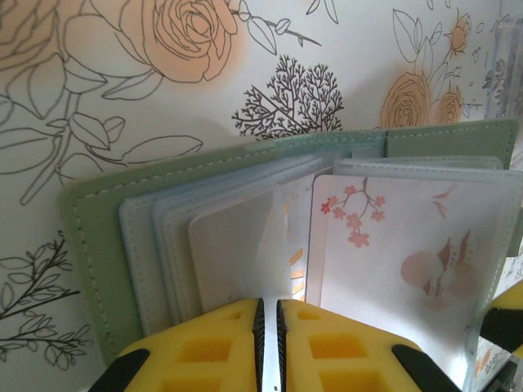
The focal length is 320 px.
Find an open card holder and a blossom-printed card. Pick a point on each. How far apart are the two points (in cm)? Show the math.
Open card holder: at (90, 245), depth ≈ 6.9 cm
Blossom-printed card: at (409, 261), depth ≈ 9.5 cm
Difference across the image ≈ 8.2 cm
Depth difference = 9.5 - 6.9 = 2.6 cm
Straight-line distance = √(difference across the image² + depth difference²) = √(8.2² + 2.6²) = 8.6 cm
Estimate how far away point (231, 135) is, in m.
0.089
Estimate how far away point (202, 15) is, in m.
0.076
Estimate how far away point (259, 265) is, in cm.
8.8
